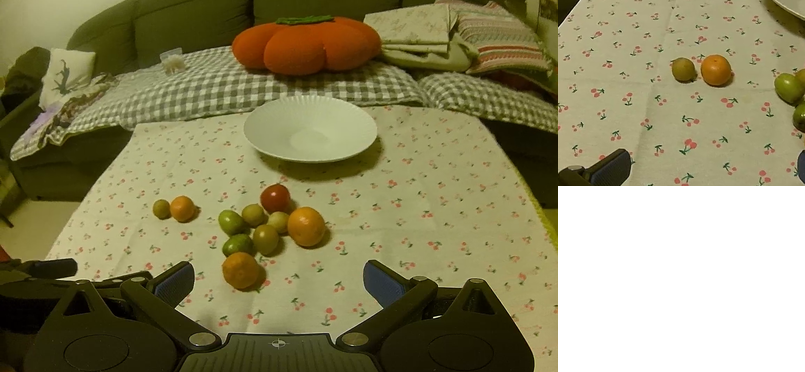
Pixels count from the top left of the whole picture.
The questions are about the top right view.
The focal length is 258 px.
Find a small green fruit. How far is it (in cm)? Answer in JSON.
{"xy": [683, 69], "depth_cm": 28.8}
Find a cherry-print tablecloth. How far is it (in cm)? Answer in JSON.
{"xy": [649, 108], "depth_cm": 27.0}
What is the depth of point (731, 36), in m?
0.36
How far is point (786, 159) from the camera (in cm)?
23.6
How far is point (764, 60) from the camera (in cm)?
32.4
